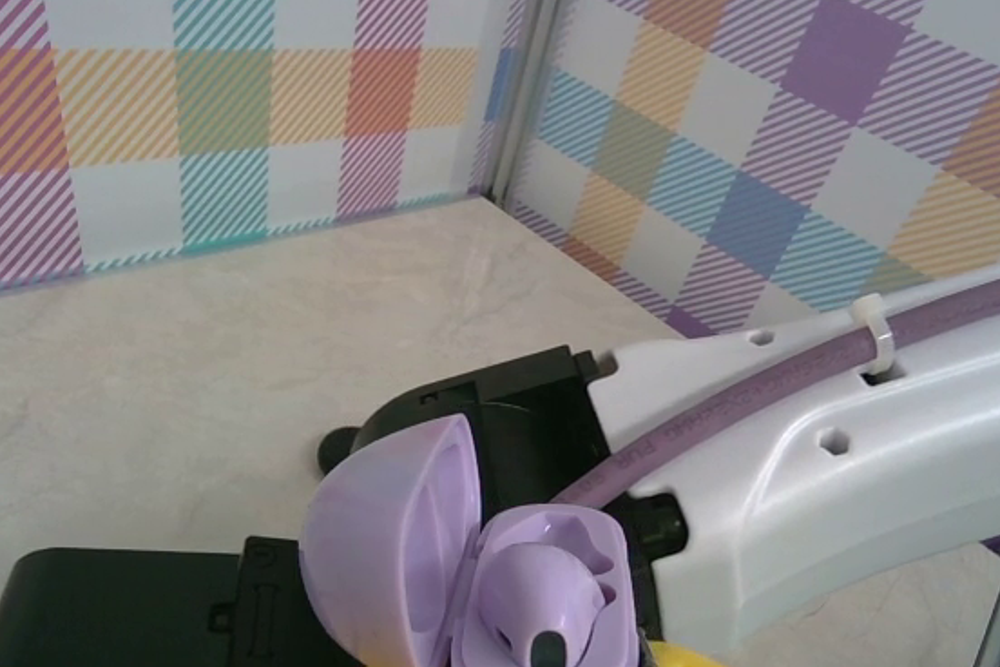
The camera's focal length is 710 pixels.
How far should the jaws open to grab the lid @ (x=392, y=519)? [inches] I'd put it at 0.8 inches.
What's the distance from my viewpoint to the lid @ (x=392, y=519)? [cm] That's 7.8 centimetres.
